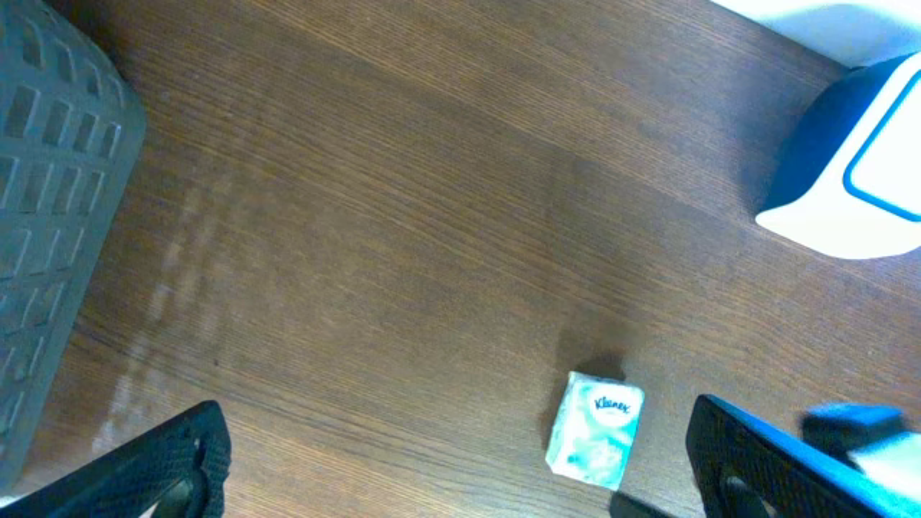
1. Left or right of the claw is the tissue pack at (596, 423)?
right
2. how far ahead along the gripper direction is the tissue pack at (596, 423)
about 0.175 m
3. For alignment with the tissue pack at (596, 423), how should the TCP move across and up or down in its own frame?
right by 0.095 m and down by 0.177 m
